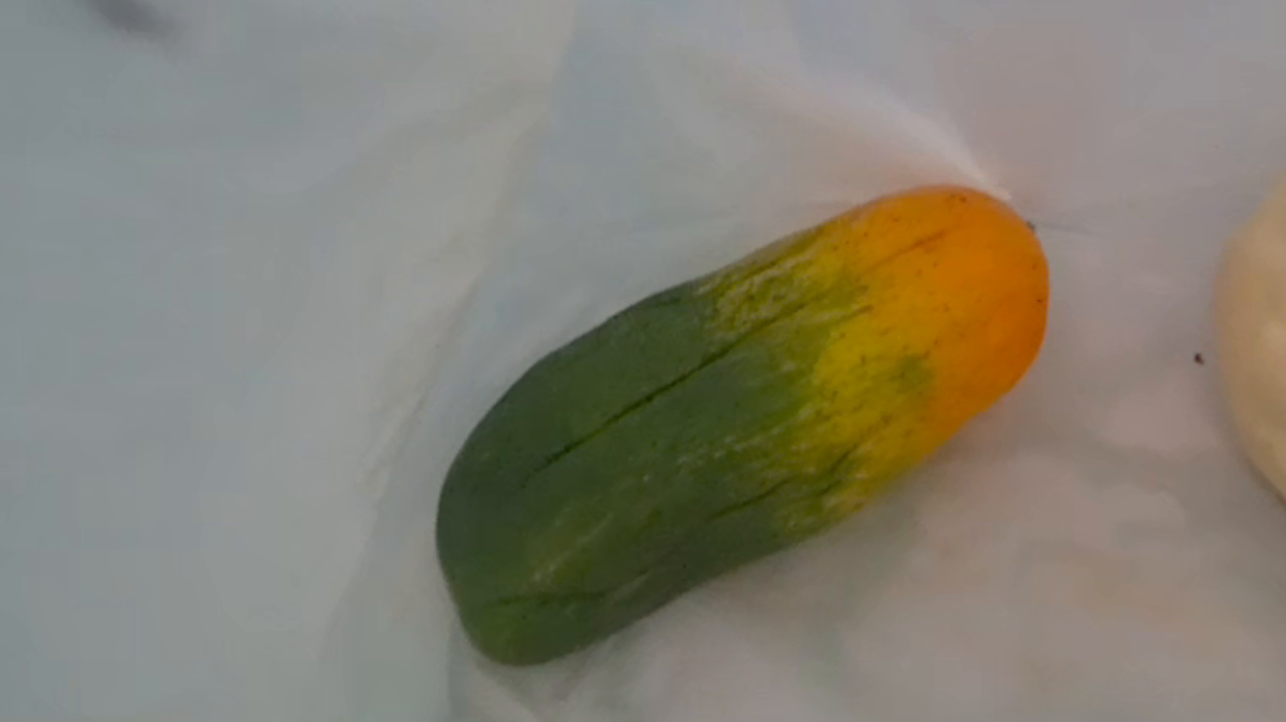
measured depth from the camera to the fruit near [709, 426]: 19.9 centimeters
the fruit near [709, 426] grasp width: 4.9 centimeters
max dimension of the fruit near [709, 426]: 12.1 centimeters
